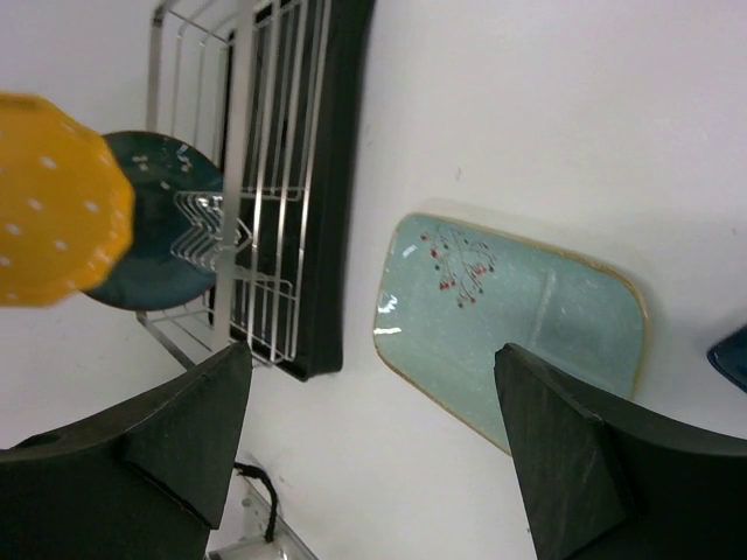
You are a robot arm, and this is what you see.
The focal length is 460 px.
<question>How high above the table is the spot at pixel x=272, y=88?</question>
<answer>Approximately 5.7 cm.</answer>
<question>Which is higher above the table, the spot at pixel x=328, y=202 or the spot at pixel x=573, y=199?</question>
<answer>The spot at pixel x=328, y=202.</answer>
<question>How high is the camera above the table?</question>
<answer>Approximately 28.0 cm.</answer>
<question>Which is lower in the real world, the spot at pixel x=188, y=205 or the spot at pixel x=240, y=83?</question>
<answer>The spot at pixel x=188, y=205.</answer>
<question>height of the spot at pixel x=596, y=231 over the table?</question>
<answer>Approximately 0.0 cm.</answer>
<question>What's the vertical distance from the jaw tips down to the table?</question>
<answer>Approximately 18.7 cm.</answer>
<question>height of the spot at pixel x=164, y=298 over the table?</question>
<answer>Approximately 13.2 cm.</answer>
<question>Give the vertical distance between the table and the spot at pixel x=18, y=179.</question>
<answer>Approximately 27.3 cm.</answer>
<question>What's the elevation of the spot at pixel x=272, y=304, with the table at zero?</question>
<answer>Approximately 5.8 cm.</answer>
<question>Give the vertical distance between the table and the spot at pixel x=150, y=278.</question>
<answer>Approximately 14.8 cm.</answer>
